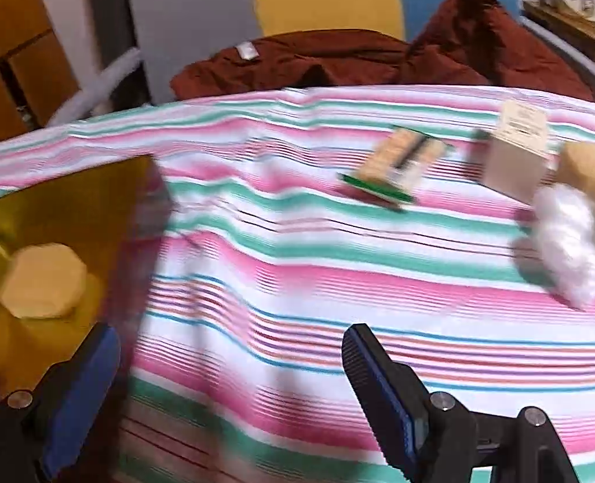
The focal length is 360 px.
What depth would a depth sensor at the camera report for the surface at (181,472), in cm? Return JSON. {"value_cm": 14.7}
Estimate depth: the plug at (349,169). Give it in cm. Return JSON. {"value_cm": null}
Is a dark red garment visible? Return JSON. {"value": true}
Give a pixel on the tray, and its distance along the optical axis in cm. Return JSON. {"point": [47, 202], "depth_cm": 29.5}
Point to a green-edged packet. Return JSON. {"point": [397, 164]}
